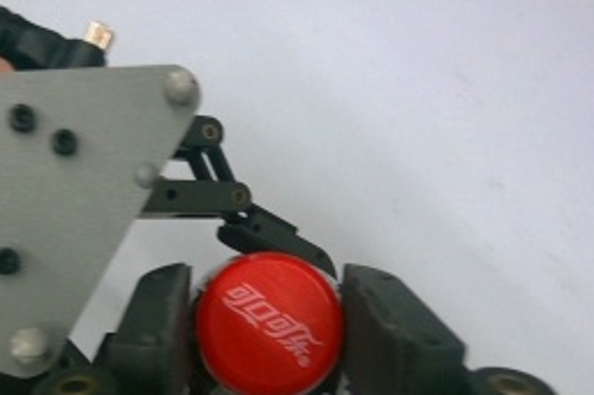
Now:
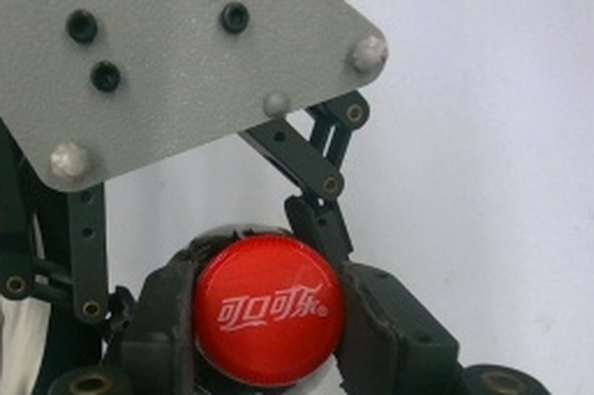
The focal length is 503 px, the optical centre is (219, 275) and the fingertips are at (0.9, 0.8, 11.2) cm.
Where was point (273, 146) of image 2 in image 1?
[173, 204]
